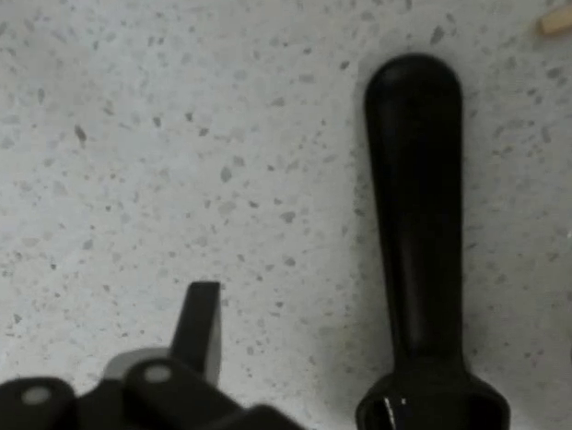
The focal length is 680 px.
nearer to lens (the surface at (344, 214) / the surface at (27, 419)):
surface at (27, 419)
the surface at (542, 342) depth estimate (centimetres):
21.0
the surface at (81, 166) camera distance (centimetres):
19.5
